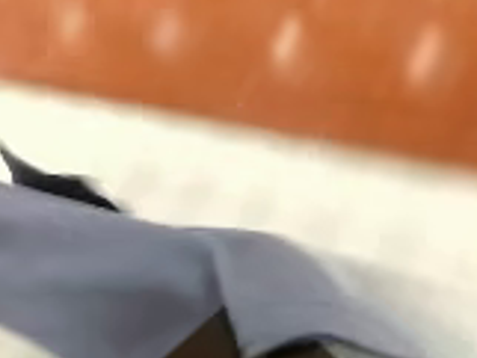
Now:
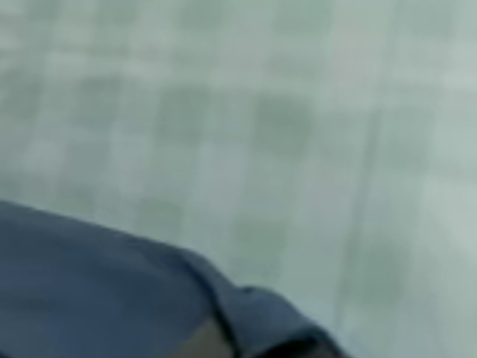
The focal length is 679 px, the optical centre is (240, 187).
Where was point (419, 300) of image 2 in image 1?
out of view
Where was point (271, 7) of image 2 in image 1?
[351, 284]
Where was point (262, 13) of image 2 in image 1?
[343, 286]
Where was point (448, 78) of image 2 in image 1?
out of view
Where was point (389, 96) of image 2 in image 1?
out of view
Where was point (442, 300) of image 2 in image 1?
out of view
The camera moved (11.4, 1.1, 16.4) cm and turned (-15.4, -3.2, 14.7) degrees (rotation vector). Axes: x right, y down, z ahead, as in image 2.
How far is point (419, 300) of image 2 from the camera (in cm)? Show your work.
Same point in image 1: out of view, so can't triangulate
Estimated depth ≈ 38.3 cm
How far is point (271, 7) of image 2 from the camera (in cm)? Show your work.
Same point in image 1: (351, 284)
Lens distortion: small
Without the rotation = (351, 284) rotated by (15.4, 3.2, -14.7) degrees = (388, 65)
Parallax in x = 388 − 271 = 117 px
Pixels from centre = 388 − 240 = 148 px
Depth = (focal length × move right − pixels from centre × move ahead) ÷ parallax = (679 × 11.4 − 148 × 16.4) ÷ 117 = (7740.6 − 2427.2) ÷ 117 = 5313.4 ÷ 117 = 45.4 cm
